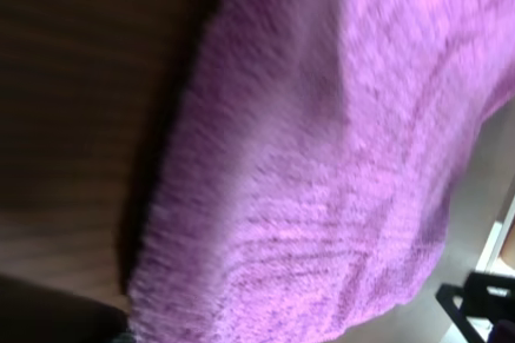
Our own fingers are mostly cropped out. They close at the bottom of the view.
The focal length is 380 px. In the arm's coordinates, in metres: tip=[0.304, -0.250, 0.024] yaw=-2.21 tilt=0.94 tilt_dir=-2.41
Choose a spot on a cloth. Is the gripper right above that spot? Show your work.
Cloth: pixel (323, 170)
Spot straight below the gripper: (218, 289)
Error right in the image: about 0.058 m
Error up in the image: about 0.011 m
Image right, in the arm's axes = (cos(yaw), sin(yaw)) = (cos(-2.21), sin(-2.21)) = (-0.597, -0.803)
Image up, in the arm's axes = (-sin(yaw), cos(yaw)) = (0.803, -0.597)
Move = error right * image right + error up * image up = 0.058 * (-0.597, -0.803) + 0.011 * (0.803, -0.597) = (-0.026, -0.053) m
Goal = tip + move = (0.304, -0.250) + (-0.026, -0.053) = (0.278, -0.303) m
Distance to move = sqrt((-0.026)^2 + (-0.053)^2) = 0.059 m
Lined up (within 0.02 m)? 0.059 >= 0.02, so no
